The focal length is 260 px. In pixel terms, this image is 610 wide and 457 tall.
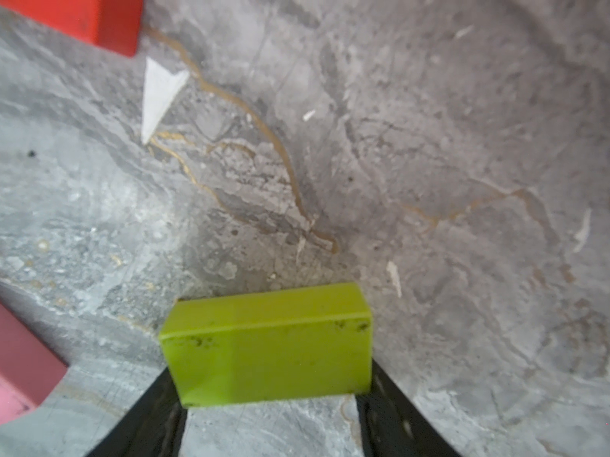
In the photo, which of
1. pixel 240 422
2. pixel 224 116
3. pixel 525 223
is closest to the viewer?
pixel 224 116

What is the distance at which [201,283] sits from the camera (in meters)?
0.081

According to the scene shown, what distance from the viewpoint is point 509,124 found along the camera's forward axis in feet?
0.240

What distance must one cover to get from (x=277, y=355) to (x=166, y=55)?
0.079m

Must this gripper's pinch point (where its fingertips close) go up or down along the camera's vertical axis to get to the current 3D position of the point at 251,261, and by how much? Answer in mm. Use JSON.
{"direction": "up", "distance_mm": 40}

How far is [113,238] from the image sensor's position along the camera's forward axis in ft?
0.236

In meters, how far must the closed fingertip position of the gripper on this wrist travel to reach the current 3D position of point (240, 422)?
0.034

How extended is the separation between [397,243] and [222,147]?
0.058 meters

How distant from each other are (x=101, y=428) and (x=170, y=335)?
80mm

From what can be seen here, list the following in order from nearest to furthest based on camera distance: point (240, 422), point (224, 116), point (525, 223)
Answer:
point (224, 116), point (525, 223), point (240, 422)

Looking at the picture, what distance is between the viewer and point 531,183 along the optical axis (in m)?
0.080

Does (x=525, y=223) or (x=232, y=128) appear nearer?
(x=232, y=128)

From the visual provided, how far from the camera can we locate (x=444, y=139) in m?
0.073

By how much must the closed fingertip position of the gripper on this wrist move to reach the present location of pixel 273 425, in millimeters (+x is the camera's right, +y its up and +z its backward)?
(-3, -30, -15)

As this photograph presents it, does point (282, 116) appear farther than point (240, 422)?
No

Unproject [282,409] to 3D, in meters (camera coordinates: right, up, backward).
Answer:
(-0.010, -0.070, -0.107)

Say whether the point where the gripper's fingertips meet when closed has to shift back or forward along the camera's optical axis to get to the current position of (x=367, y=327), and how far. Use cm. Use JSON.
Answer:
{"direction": "back", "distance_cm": 2.2}

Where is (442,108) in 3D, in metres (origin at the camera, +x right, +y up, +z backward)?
(0.034, 0.029, -0.070)

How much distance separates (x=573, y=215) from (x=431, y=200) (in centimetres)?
4.3

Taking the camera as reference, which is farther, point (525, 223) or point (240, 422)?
point (240, 422)

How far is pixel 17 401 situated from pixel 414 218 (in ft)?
0.449

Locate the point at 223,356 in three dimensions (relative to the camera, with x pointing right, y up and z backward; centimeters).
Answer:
(-2.4, -3.5, -7.2)

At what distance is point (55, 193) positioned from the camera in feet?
0.213

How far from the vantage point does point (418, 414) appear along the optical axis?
0.234ft

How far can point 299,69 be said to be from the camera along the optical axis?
0.062 metres

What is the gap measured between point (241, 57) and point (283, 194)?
1.31 inches

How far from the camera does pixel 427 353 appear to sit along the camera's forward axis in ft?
0.334
